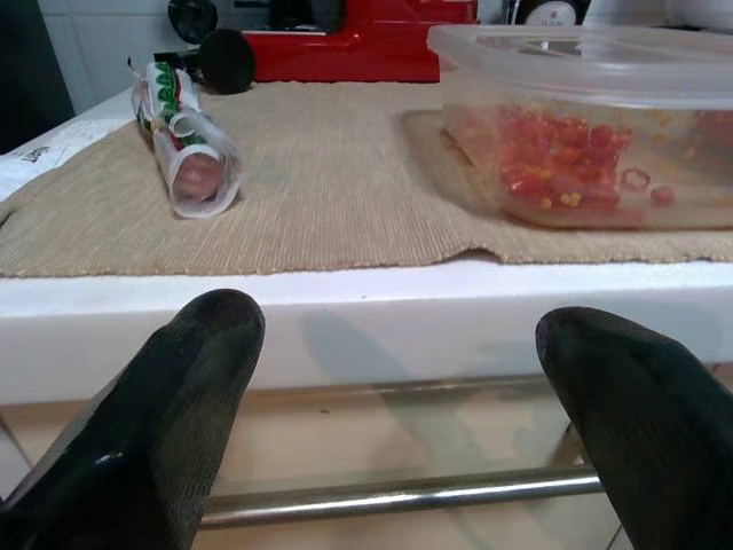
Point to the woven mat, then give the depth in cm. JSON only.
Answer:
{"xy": [310, 173], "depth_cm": 22.9}

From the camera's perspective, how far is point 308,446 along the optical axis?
195 mm

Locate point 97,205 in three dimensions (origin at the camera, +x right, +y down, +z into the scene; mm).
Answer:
(-116, -30, 197)

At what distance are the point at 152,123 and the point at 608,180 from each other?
8.39 inches

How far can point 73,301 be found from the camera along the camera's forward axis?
144 millimetres

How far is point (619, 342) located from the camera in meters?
0.077

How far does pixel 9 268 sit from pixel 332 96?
0.283 meters

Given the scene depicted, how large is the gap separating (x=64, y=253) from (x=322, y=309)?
0.320ft

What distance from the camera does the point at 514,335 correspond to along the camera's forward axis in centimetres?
15.4

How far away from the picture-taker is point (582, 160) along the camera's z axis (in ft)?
0.524

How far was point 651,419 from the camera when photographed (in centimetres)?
6.7

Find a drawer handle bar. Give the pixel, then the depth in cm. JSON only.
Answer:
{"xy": [391, 495], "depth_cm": 19.2}

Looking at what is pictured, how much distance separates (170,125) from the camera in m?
0.185

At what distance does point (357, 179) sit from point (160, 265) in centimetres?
10.2

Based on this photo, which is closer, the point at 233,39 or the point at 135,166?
the point at 135,166

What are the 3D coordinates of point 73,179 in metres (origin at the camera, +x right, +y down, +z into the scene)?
(-0.139, -0.046, 0.217)

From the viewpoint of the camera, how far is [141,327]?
0.465 ft

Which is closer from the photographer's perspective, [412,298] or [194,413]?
[194,413]

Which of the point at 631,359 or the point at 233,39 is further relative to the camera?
the point at 233,39
